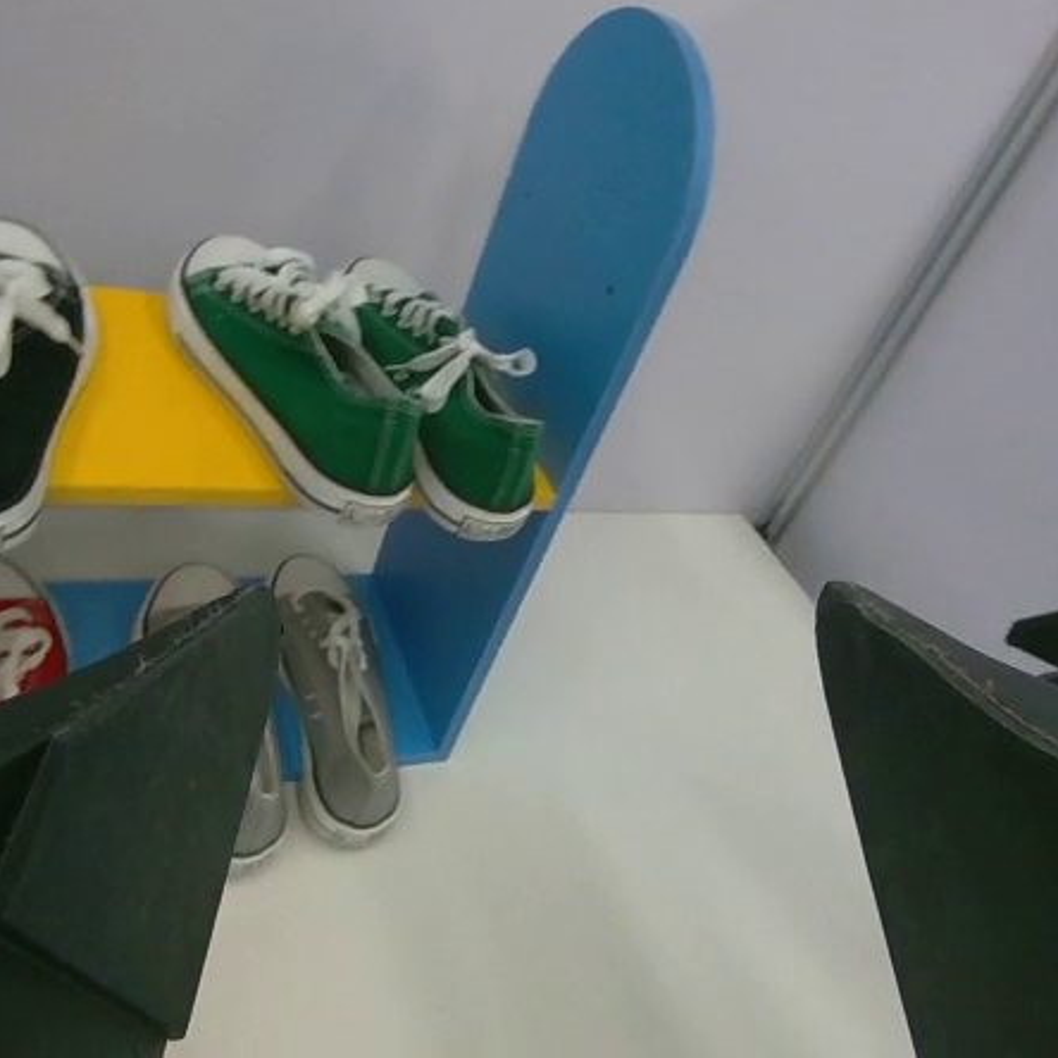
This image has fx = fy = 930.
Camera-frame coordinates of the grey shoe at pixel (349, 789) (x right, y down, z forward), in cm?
(-12.8, 20.3, 62.5)

